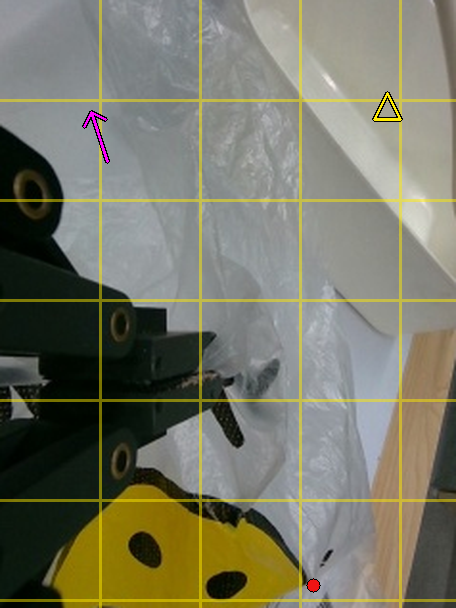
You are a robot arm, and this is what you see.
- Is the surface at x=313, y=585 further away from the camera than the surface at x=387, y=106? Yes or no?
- no
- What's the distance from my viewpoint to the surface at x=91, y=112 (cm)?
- 25.3cm or so.
